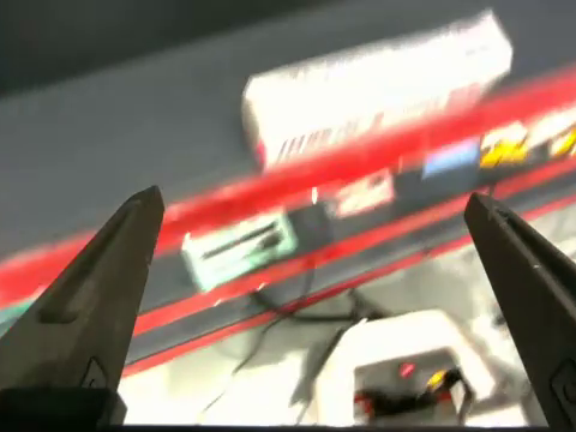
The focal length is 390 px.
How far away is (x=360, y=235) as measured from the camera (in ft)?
2.40

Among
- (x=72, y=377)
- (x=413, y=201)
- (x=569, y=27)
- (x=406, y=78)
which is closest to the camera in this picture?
(x=72, y=377)

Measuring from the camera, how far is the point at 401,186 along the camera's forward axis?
756 millimetres

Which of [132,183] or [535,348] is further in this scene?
[132,183]

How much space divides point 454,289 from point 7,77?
1183 millimetres

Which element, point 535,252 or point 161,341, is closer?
point 535,252

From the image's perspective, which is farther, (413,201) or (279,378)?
(279,378)

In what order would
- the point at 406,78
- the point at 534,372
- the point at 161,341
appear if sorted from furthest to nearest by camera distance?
the point at 161,341 → the point at 406,78 → the point at 534,372

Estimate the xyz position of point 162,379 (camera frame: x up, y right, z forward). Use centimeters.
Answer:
(-47.0, -35.9, 111.9)

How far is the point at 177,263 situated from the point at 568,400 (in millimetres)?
675

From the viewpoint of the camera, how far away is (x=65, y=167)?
1.045 ft

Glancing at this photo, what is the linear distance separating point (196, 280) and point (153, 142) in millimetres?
410

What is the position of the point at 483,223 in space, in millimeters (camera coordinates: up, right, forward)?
(-2, 58, 117)

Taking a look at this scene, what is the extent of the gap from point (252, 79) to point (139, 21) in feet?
0.39

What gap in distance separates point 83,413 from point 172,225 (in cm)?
26.6

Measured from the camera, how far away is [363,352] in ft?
3.04

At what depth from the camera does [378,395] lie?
0.90 metres

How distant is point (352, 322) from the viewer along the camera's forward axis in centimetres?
114.4

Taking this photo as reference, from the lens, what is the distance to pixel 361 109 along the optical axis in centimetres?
27.4

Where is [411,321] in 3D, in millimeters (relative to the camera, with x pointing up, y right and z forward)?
(-256, 299, 955)

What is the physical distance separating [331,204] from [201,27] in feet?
1.38

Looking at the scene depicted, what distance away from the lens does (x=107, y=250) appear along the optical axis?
0.10 m

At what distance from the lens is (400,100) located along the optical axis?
0.28 meters
